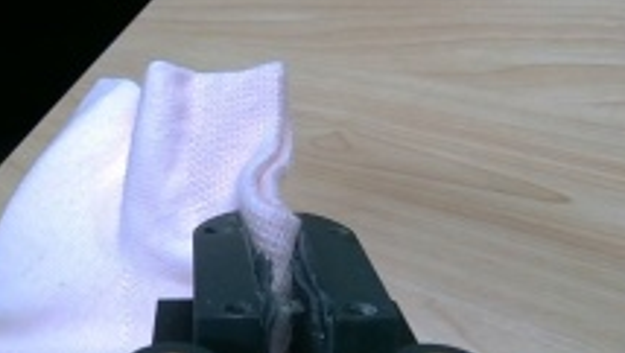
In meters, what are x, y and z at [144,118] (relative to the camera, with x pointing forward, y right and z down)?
(0.141, -0.038, -0.013)

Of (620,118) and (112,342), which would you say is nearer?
(112,342)

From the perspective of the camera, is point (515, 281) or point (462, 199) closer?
point (515, 281)

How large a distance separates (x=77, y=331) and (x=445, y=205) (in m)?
0.17

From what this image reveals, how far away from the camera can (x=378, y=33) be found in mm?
337

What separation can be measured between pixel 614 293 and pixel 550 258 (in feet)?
0.07

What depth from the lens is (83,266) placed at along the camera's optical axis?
0.13 metres

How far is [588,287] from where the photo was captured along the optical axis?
0.22 m

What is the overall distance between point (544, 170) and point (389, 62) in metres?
0.10

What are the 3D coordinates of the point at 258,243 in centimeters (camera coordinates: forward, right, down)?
(9.9, -0.9, 1.1)

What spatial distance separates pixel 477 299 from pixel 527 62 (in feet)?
0.38

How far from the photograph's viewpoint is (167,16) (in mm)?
419

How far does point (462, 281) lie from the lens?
0.767ft

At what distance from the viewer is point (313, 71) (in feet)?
1.10

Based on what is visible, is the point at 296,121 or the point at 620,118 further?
the point at 296,121

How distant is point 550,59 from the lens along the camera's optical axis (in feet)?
0.95

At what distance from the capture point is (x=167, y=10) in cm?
42.4
